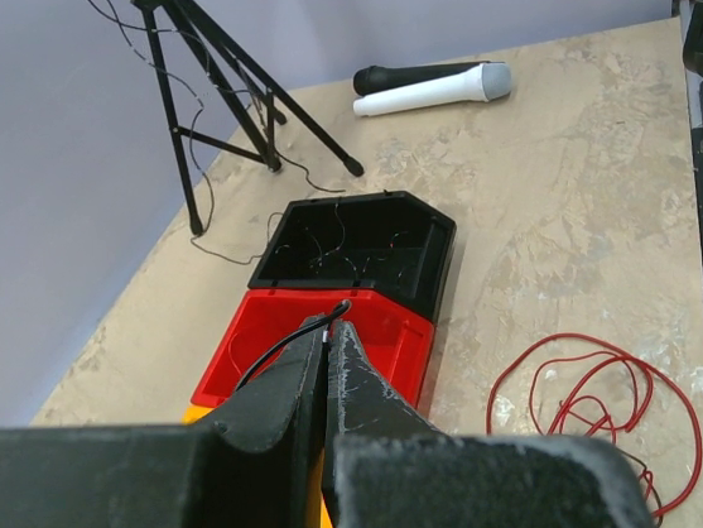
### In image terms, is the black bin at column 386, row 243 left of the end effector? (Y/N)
N

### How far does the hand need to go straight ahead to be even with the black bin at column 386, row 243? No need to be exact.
0.29 meters

